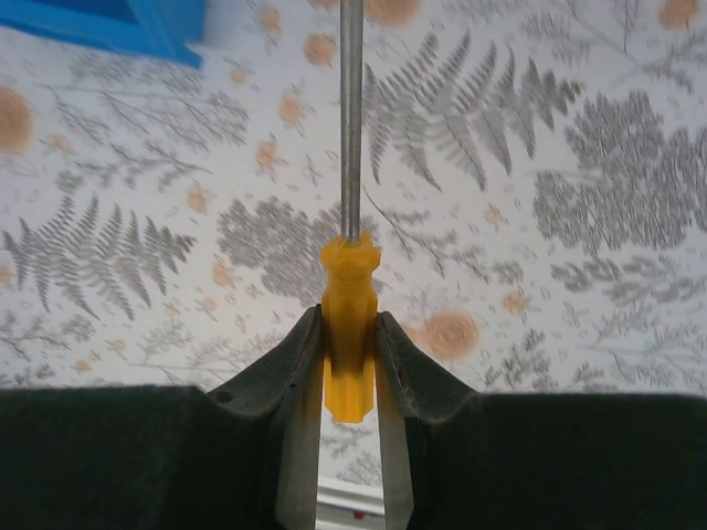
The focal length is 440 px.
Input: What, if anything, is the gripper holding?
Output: The gripper is holding a tool with a yellow handle and a grey shaft, which appears to be a screwdriver.
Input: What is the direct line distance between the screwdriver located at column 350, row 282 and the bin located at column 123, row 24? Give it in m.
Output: 0.220
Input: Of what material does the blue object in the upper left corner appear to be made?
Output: Plastic
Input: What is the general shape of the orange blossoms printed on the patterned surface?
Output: Roughly circular
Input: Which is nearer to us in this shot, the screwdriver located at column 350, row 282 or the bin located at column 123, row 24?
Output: screwdriver
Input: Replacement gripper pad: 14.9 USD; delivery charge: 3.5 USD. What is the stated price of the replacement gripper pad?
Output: 14.9 USD
